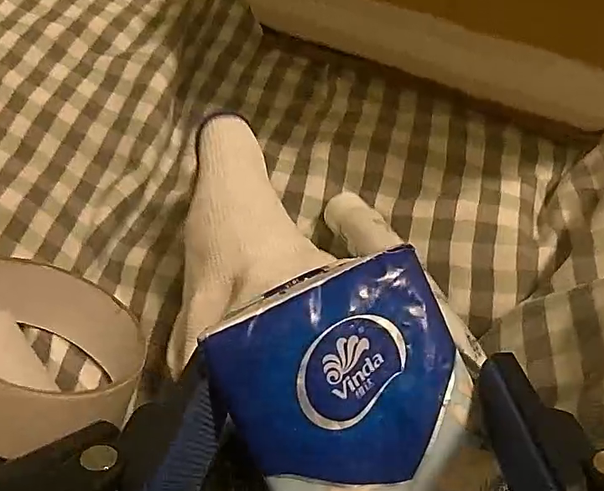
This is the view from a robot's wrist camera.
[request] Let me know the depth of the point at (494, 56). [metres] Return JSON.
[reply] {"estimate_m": 0.212}
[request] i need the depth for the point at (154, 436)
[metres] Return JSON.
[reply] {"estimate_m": 0.083}
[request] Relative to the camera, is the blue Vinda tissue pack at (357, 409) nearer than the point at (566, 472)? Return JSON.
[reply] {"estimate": false}
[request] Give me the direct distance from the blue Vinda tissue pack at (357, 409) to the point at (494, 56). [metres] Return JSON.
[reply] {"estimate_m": 0.180}
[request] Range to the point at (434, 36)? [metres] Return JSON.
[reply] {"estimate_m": 0.223}
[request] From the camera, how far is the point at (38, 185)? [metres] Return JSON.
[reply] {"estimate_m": 0.228}
